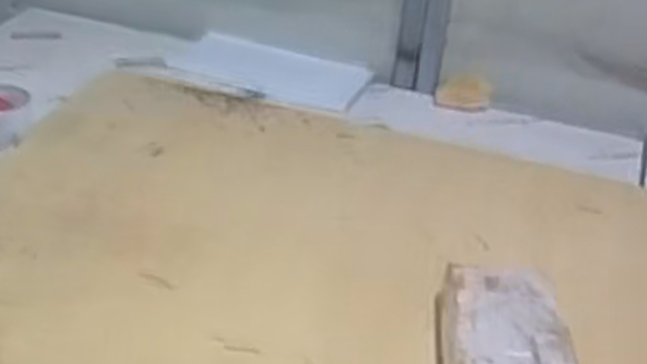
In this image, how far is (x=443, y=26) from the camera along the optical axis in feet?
5.139

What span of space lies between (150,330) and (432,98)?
788mm

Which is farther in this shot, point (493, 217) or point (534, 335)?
point (493, 217)

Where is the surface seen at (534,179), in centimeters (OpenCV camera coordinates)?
(28.6, -0.3, 136.4)

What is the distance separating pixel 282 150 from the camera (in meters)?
1.341

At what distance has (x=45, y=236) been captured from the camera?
3.473ft

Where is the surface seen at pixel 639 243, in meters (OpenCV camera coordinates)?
(0.400, 0.080, 1.273)

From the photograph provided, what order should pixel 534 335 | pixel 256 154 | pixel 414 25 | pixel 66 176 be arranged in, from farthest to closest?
pixel 414 25 → pixel 256 154 → pixel 66 176 → pixel 534 335

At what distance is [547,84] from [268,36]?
1.598ft

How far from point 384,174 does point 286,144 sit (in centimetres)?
14.1

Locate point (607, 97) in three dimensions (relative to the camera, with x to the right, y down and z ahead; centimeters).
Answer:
(44.4, -13.1, 158.4)

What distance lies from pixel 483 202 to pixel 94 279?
20.37 inches

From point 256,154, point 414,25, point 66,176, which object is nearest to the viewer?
point 66,176

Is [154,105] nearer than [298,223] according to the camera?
No

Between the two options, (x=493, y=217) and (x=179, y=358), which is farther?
(x=493, y=217)

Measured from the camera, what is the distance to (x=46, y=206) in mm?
1113

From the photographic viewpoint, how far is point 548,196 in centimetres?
130.8

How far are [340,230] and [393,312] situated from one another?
188 mm

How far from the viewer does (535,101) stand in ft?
5.158

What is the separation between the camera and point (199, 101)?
1433 mm

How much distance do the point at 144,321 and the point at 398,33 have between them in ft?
2.635

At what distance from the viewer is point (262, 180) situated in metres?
1.270

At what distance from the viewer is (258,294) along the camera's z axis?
102.9 cm
